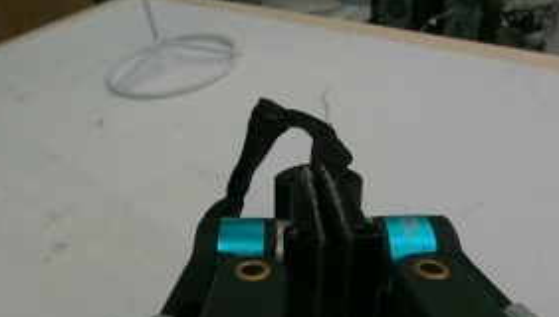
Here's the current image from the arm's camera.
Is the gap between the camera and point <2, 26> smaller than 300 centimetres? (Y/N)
Y

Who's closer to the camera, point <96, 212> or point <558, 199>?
point <558, 199>

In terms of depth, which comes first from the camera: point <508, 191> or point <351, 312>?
point <351, 312>

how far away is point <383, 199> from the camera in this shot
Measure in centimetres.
25.5

